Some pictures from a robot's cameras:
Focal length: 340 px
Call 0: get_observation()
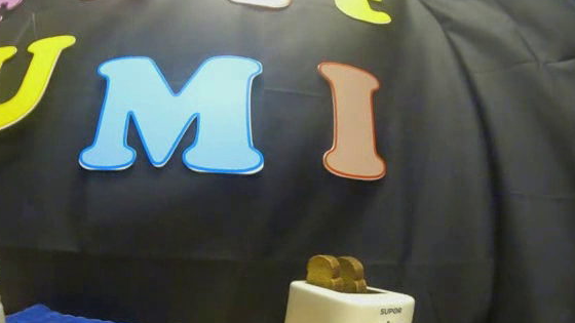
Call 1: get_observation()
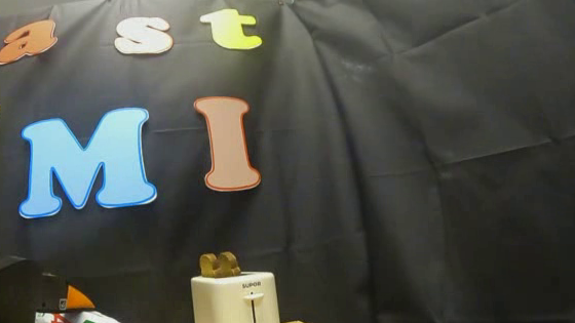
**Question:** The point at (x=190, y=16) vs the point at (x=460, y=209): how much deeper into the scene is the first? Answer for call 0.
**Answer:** Approx. 140 mm

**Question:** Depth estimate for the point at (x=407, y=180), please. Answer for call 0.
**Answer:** Approx. 719 mm

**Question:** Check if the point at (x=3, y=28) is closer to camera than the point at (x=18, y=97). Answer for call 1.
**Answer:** Nope

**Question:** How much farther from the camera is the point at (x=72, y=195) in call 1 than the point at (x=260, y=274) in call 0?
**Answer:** 94 mm

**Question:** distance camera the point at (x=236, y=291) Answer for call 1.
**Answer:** Approx. 499 mm

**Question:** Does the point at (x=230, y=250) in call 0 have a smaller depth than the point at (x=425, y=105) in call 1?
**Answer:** Yep

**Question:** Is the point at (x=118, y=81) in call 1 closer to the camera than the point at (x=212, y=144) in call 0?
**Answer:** Nope

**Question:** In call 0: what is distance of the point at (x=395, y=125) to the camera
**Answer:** Approx. 767 mm

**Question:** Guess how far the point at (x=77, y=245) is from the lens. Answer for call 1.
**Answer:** Approx. 630 mm

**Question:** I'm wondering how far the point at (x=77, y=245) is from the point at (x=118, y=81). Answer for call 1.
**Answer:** Approx. 578 mm

